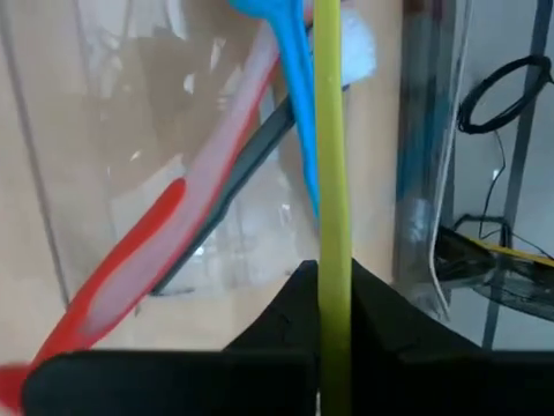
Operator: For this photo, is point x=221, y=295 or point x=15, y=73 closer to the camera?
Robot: Point x=15, y=73.
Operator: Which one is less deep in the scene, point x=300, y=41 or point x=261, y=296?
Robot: Point x=300, y=41.
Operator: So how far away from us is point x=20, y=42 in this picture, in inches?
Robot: 7.2 in.
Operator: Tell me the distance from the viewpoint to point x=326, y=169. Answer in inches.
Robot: 3.2 in.
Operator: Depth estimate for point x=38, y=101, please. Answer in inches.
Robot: 7.6 in.
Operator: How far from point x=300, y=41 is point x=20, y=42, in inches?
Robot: 5.4 in.
